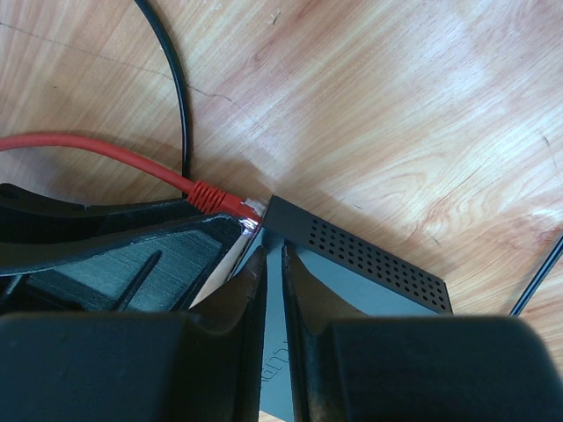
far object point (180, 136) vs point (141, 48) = Point (180, 136).
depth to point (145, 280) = 5.7 inches.
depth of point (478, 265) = 6.5 inches.
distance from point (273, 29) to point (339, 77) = 1.2 inches.
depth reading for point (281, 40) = 4.8 inches.
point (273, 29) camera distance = 4.8 inches.
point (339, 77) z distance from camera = 5.0 inches.
